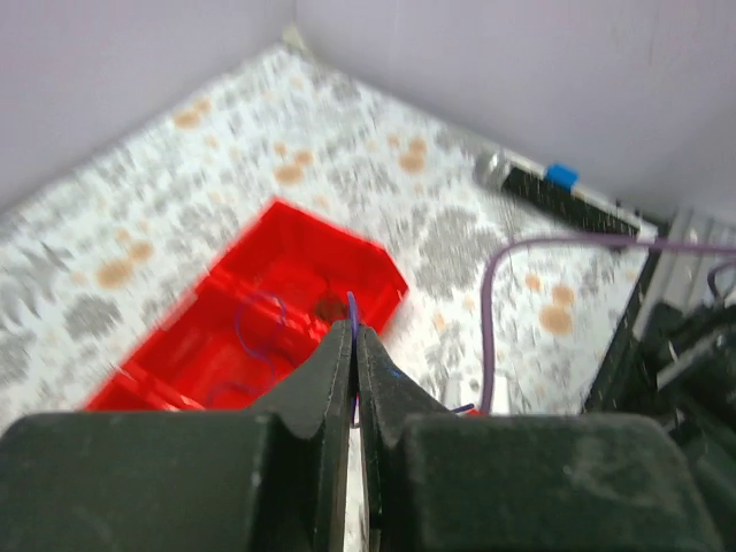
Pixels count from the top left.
I'm checking: the surface at <328, 291> further than 40 inches from the camera? (Y/N)

N

What distance separates the surface at <449, 386> from the camera, in inches?

19.0

Need the farther of the surface at <485, 372> and the surface at <158, 228> from the camera.

surface at <158, 228>

Tell me the distance between the camera and the surface at <729, 254>. Answer in inches.

23.8

Give me the depth of the tray @ <288, 247>. Answer in inches.

21.8

